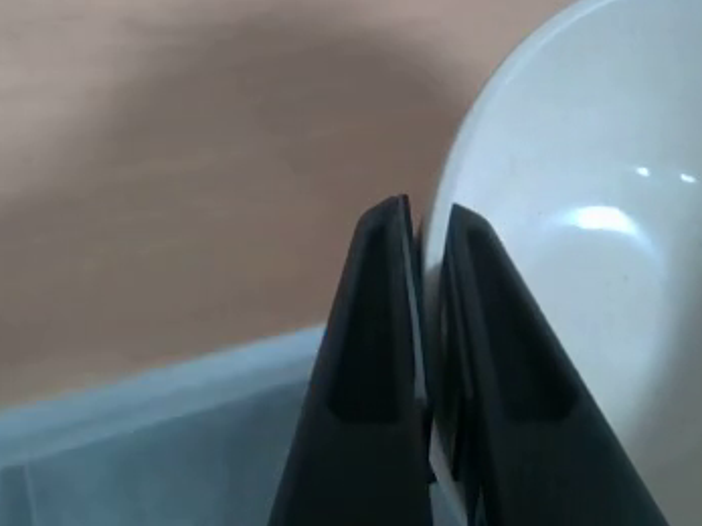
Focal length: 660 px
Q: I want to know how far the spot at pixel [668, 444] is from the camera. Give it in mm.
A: 172mm
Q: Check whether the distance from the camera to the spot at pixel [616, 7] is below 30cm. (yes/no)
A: yes
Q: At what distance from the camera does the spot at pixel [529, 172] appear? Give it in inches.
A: 6.3in
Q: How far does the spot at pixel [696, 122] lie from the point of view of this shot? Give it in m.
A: 0.163m
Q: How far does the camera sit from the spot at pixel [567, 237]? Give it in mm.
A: 174mm
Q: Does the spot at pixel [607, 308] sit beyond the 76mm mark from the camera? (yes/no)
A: yes
